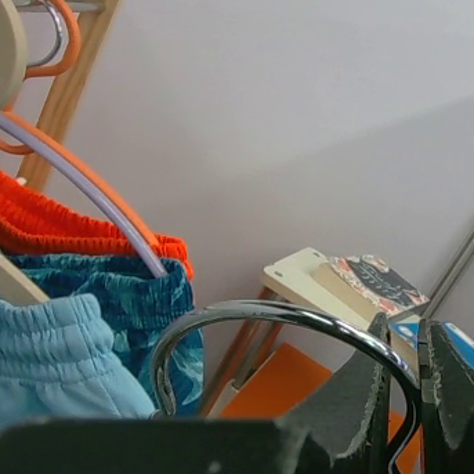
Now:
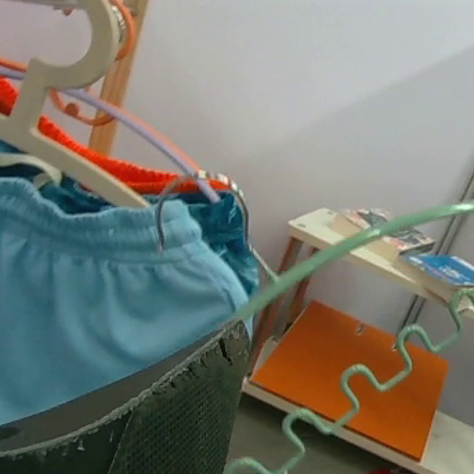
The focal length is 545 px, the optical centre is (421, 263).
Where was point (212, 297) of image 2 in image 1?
hidden
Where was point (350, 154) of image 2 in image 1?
[348, 189]
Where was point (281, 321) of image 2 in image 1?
[245, 364]
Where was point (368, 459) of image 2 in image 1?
out of view
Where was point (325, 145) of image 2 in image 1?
[321, 178]
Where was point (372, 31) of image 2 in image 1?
[391, 59]
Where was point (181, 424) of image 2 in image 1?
on the gripper
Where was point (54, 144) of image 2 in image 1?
out of view
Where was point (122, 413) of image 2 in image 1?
on the gripper
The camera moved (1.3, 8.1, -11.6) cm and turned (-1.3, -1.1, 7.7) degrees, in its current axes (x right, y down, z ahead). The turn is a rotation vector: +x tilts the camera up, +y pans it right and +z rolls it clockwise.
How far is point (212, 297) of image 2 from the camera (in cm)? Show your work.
In image 1: hidden, so can't triangulate
Depth ≈ 40.9 cm
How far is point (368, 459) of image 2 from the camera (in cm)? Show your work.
In image 1: out of view, so can't triangulate
Depth ≈ 95.5 cm
